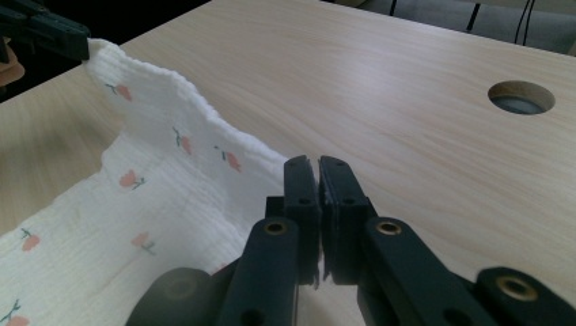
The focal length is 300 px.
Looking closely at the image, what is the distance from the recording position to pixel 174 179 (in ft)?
0.865

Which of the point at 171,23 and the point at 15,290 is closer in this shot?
the point at 15,290

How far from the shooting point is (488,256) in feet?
0.591

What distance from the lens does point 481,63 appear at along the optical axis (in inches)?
11.96

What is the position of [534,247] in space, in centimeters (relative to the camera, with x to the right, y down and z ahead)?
(15.0, 5.2, 17.8)

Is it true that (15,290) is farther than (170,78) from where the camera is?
Yes

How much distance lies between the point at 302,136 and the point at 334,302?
0.150 meters

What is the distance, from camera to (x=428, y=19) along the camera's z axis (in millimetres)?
1625

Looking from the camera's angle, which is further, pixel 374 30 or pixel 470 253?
pixel 374 30

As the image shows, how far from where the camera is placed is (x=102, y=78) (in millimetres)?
246

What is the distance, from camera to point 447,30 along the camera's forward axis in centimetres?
35.4

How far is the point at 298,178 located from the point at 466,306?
2.11 inches

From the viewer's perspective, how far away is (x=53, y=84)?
46.1cm

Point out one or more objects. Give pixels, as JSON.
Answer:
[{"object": "hem", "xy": [204, 136]}]

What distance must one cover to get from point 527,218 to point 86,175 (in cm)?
37.8

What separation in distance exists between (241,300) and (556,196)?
0.788 ft

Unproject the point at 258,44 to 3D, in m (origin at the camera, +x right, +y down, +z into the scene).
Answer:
(-0.041, -0.169, 0.421)

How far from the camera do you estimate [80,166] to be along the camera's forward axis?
1.021ft
